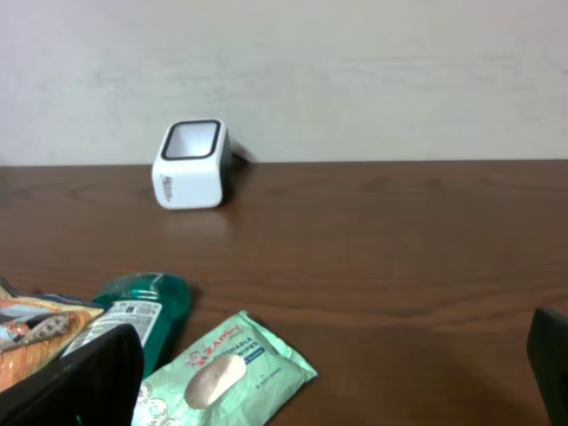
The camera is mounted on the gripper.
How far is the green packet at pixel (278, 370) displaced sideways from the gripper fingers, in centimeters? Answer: left: 3.1
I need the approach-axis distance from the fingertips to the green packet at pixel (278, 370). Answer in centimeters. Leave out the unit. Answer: 11.8
